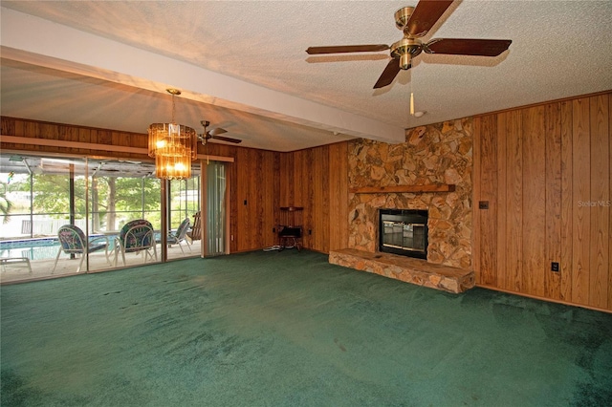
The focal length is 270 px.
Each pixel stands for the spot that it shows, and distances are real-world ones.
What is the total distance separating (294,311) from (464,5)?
3154 mm

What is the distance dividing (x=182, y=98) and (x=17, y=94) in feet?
6.39

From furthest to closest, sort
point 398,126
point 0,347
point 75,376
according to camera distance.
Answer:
point 398,126
point 0,347
point 75,376

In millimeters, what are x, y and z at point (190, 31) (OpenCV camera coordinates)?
(-848, -1270, 2002)

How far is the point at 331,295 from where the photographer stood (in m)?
3.71

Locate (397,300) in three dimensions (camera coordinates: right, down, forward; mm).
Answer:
(1188, 1262, 3539)

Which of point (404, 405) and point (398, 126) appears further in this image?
point (398, 126)

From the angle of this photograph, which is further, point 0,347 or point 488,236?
point 488,236

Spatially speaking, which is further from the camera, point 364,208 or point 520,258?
point 364,208

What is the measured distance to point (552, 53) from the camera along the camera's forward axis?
2.30 m

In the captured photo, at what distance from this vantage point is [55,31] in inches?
75.7

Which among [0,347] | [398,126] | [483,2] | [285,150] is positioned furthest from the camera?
[285,150]

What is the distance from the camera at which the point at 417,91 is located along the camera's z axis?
3156mm

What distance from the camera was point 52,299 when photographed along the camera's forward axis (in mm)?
3596

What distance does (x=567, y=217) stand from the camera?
341 cm

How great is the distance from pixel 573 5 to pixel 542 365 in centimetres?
261

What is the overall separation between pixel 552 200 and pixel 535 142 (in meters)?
0.78

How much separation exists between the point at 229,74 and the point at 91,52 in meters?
1.11

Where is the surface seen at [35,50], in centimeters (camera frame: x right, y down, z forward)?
(-185, -105, 187)

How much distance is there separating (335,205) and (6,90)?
17.5ft

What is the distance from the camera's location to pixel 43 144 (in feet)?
14.2

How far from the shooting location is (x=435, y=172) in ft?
14.9

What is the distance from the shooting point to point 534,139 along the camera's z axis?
11.9 ft
